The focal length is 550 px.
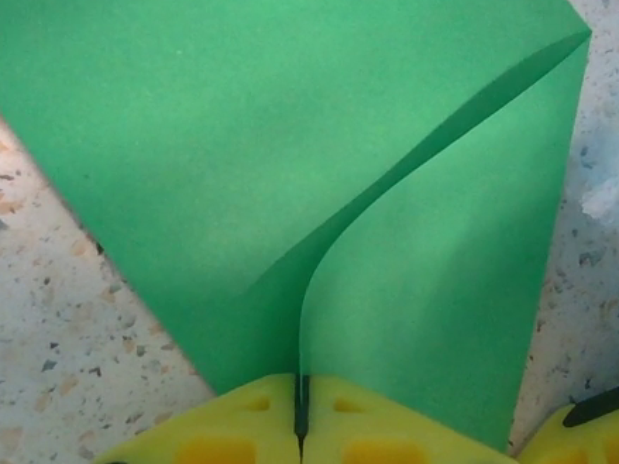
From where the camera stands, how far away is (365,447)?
2.81 inches

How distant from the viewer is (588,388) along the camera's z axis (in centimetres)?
11.9

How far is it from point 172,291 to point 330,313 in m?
0.027

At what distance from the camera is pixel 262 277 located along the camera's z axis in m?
0.093

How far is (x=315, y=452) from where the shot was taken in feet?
0.220

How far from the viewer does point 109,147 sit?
84 mm

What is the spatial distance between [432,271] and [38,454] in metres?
0.072

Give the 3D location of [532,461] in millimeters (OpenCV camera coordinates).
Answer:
(42, 44, 107)

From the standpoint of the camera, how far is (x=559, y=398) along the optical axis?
0.116m

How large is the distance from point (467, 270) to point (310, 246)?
0.100 ft

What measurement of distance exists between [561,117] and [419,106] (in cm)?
3.1

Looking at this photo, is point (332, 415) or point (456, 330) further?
point (456, 330)

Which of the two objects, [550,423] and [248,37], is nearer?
[248,37]

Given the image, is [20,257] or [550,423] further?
[550,423]

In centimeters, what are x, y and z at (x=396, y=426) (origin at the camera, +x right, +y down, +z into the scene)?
(1.1, 2.5, 7.3)

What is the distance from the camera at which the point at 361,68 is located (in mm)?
95

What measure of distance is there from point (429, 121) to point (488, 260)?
28 millimetres

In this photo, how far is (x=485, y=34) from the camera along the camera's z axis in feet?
0.335

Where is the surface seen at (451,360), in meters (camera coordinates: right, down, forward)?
(0.026, 0.024, 0.104)

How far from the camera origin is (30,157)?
0.265 feet
